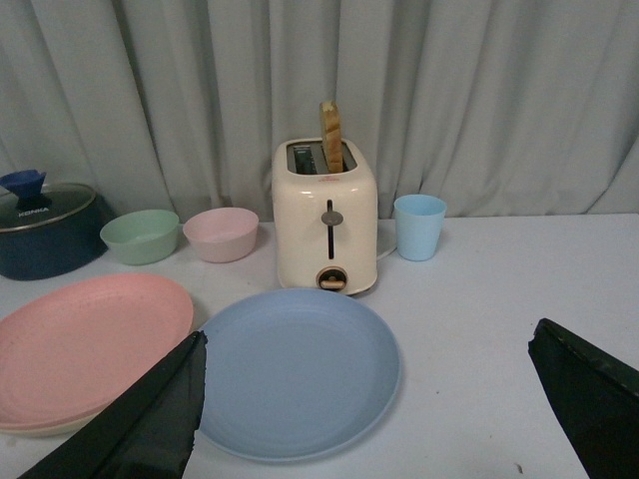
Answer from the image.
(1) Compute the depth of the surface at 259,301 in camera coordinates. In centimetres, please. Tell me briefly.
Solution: The z-distance from the camera to the surface at 259,301 is 50 cm.
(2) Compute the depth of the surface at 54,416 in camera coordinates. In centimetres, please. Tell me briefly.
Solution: The z-distance from the camera to the surface at 54,416 is 38 cm.
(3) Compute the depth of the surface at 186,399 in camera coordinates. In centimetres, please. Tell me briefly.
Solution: The z-distance from the camera to the surface at 186,399 is 9 cm.
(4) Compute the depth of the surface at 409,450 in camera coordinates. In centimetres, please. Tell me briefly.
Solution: The z-distance from the camera to the surface at 409,450 is 35 cm.
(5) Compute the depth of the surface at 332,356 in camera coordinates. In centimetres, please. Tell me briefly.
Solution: The z-distance from the camera to the surface at 332,356 is 44 cm.
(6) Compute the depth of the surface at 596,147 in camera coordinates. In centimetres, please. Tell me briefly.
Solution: The z-distance from the camera to the surface at 596,147 is 65 cm.
